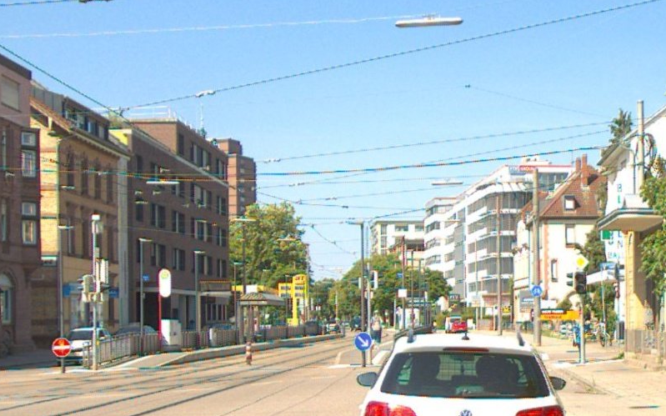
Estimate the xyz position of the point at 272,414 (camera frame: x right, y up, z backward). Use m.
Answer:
(-1.04, -3.42, -23.44)

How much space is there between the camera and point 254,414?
2351 cm

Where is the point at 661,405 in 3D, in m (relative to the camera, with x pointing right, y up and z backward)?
(5.80, -3.33, -23.26)

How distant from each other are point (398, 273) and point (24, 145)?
27.2 m

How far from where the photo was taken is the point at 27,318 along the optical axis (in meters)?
74.3

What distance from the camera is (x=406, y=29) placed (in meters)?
35.4

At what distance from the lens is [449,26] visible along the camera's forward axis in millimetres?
35198

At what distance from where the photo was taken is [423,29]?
35.3 m

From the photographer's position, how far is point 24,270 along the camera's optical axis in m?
73.9

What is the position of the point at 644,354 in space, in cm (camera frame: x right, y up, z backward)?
(974, -436, -4131)

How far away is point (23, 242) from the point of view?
73953mm

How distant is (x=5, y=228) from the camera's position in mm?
71959

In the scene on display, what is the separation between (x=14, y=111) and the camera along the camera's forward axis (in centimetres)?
7308
